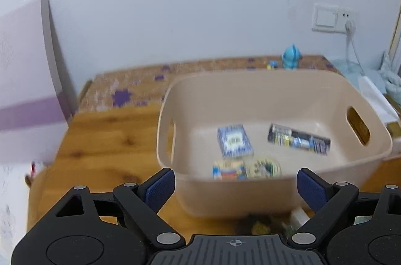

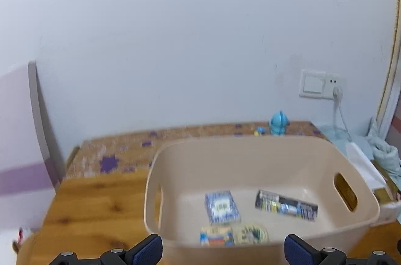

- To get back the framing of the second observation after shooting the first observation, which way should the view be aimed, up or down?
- up
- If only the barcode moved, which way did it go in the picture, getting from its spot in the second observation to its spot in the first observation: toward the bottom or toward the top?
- toward the top
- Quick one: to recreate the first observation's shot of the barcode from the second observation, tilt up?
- no
